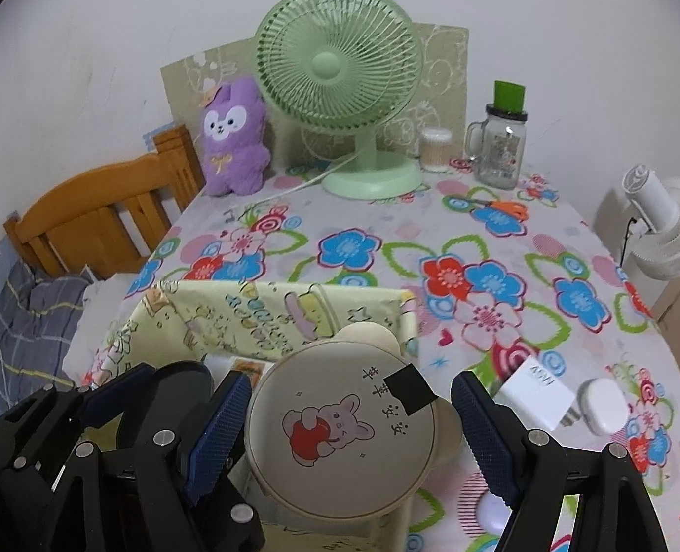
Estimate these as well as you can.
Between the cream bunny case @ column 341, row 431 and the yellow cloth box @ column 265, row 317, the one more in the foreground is the cream bunny case.
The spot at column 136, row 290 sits 35.9 cm from the camera.
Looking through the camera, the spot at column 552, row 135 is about 49.3 cm away.
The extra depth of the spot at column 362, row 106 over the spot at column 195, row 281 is 13.0 cm.
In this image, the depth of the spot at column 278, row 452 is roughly 9.5 cm.
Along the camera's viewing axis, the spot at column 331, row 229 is 40.2 cm out.
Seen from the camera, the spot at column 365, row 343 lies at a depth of 12.0 cm.
